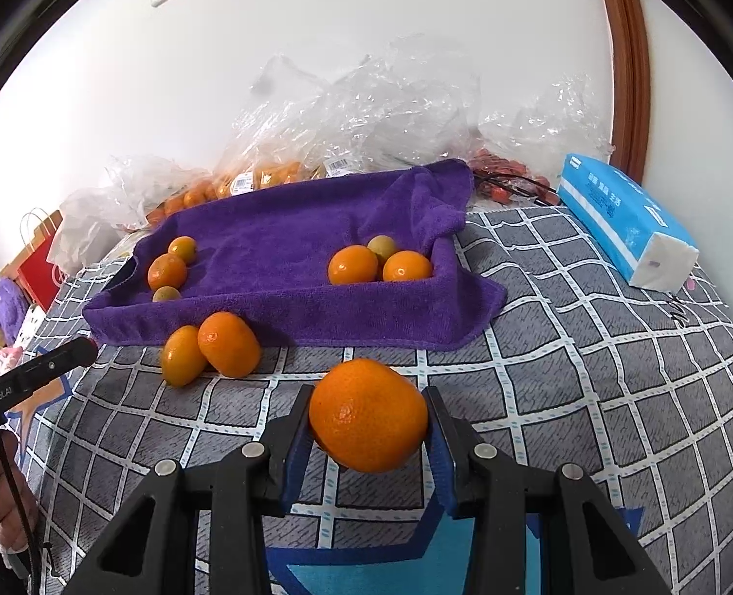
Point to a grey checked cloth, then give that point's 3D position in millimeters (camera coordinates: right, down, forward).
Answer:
(583, 376), at (110, 38, 119)

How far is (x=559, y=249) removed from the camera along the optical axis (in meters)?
0.216

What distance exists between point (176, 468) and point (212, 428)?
0.092 metres

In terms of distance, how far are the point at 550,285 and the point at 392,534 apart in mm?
192

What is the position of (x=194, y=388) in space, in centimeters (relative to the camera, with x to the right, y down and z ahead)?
(-11.0, 5.6, 16.2)

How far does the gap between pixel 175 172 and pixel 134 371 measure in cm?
36.9

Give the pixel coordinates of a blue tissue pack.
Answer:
(622, 221)

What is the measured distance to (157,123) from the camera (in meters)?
0.422

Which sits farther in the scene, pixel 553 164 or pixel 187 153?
pixel 187 153

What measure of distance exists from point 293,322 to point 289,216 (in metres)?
0.195

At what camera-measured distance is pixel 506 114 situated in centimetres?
35.1

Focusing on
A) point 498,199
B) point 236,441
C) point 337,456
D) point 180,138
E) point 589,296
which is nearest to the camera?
point 337,456

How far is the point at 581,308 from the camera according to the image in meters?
0.162

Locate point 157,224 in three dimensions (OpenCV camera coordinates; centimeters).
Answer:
(-36.2, -13.4, 41.8)

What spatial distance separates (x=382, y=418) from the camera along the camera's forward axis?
8.8 centimetres

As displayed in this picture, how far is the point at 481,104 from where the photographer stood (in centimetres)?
37.1

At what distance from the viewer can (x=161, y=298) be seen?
0.205 metres

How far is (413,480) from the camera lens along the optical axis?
0.361 feet

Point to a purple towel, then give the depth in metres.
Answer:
(286,323), 0.173 metres

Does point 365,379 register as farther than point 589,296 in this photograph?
No
